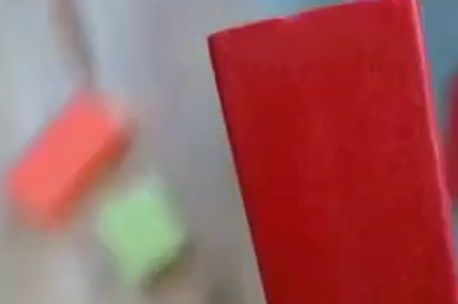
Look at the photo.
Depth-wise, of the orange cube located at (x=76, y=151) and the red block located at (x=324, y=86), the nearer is the red block.
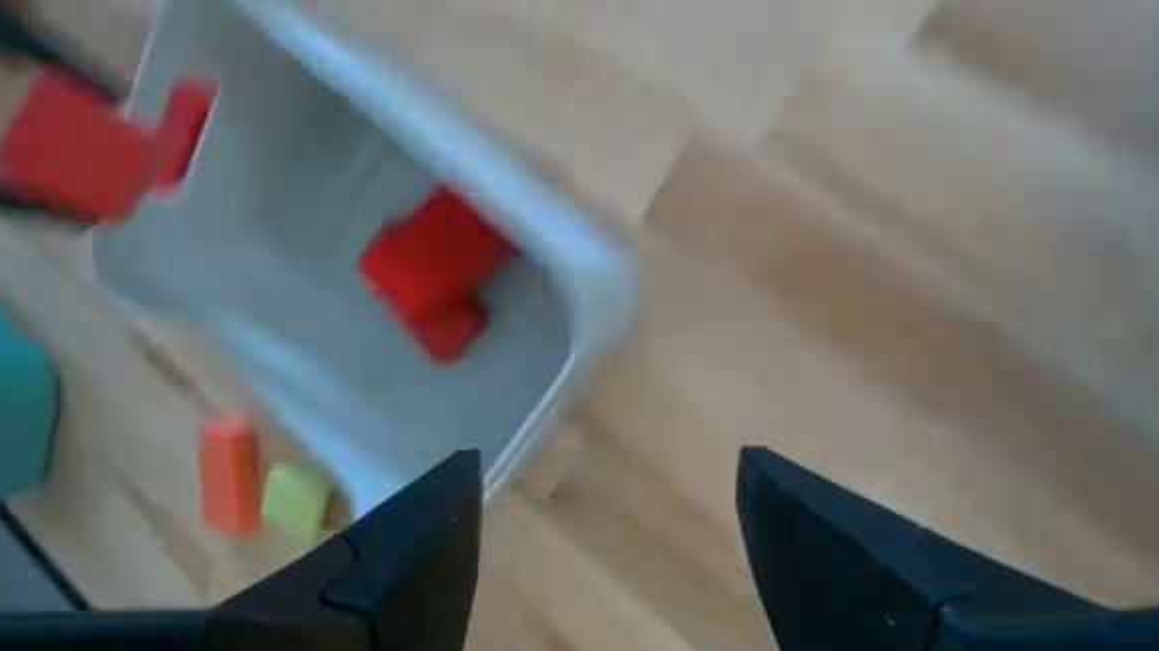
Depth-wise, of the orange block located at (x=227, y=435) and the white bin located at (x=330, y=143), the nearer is the white bin.
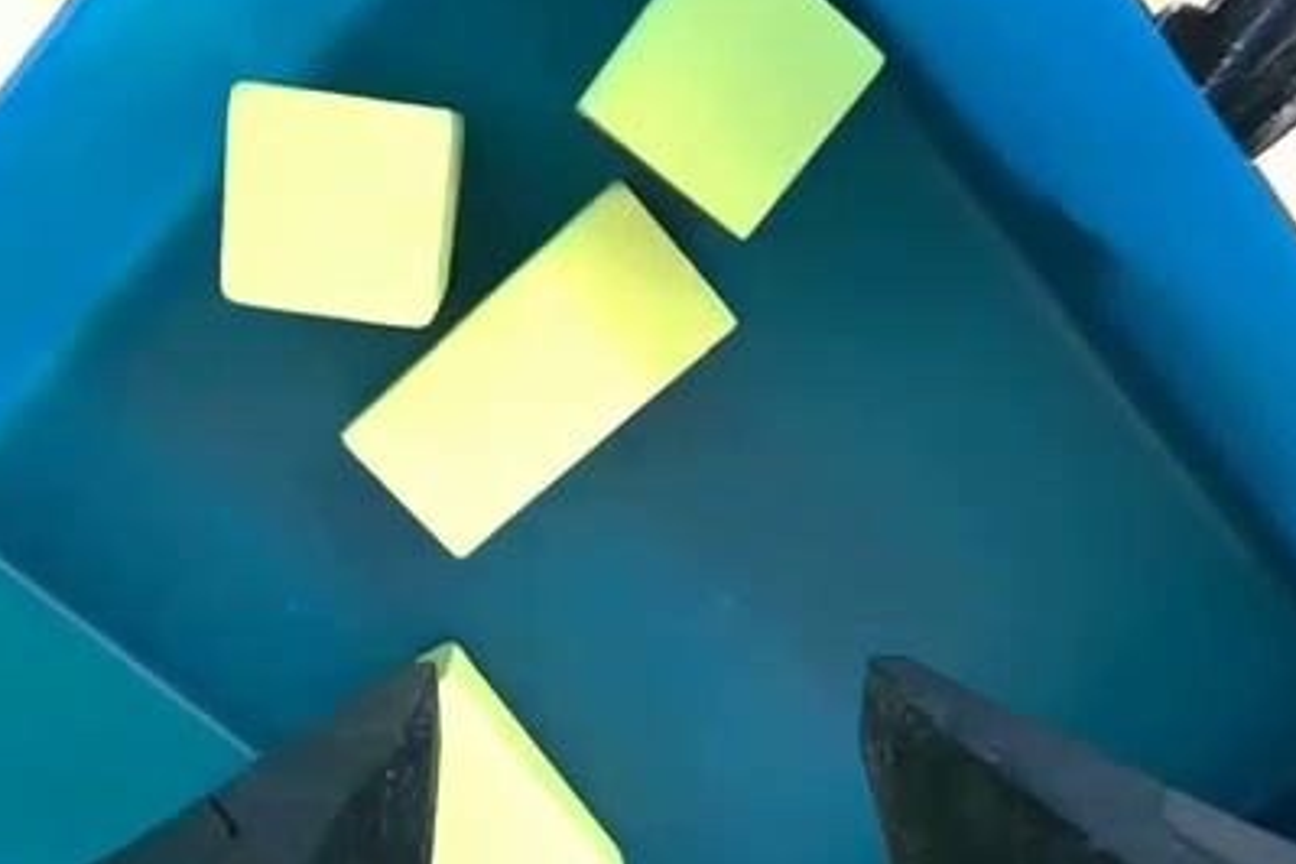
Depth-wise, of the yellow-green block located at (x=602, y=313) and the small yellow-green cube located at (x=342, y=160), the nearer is the small yellow-green cube.
